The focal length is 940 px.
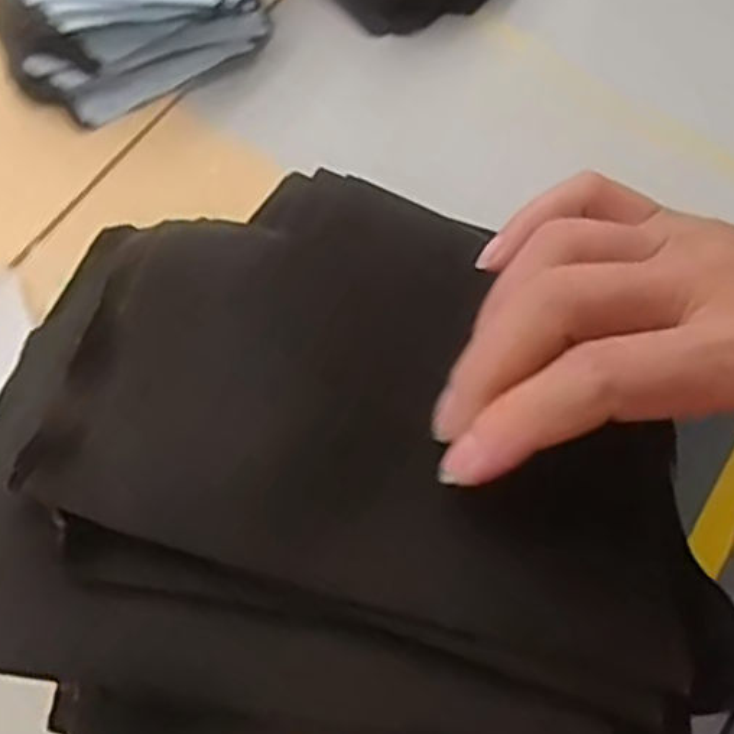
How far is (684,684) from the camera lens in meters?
0.245

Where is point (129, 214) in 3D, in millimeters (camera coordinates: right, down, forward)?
(-184, -118, 721)

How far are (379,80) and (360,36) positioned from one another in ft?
0.135

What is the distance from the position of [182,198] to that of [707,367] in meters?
0.563

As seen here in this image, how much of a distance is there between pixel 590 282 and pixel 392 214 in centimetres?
9.5

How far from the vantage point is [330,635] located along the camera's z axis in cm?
23.5

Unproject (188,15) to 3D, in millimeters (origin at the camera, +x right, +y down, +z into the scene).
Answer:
(-139, -275, 715)

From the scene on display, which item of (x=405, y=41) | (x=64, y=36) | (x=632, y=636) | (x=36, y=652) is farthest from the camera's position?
(x=405, y=41)

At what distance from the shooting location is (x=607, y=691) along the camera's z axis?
9.38 inches

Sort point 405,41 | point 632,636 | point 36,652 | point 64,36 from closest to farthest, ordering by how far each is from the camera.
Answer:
point 36,652, point 632,636, point 64,36, point 405,41

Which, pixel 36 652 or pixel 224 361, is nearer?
pixel 36 652

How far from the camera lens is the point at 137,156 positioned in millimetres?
736

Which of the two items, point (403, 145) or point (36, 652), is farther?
point (403, 145)

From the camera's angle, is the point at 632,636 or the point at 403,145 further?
the point at 403,145

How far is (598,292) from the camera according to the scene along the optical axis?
0.248 metres

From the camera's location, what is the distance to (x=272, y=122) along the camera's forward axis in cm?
78.4

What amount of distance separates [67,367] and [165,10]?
52.8 cm

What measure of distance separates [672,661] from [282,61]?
0.649 metres

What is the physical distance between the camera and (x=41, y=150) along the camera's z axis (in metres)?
0.721

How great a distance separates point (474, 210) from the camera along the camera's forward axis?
0.821 m

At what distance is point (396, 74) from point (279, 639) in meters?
0.639

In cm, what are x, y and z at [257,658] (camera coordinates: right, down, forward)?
(-2.6, 7.0, 23.3)

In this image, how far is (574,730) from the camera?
0.233 meters
